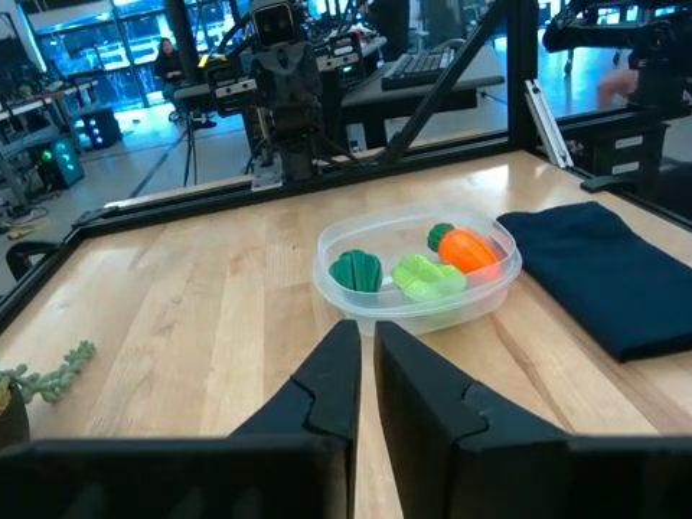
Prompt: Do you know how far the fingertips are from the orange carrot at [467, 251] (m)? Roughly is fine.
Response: 0.33 metres.

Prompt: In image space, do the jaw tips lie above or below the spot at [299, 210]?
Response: Below.

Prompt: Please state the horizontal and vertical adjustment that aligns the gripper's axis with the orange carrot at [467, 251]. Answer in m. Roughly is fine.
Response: Right by 0.11 metres, down by 0.08 metres.

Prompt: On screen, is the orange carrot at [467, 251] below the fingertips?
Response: No.

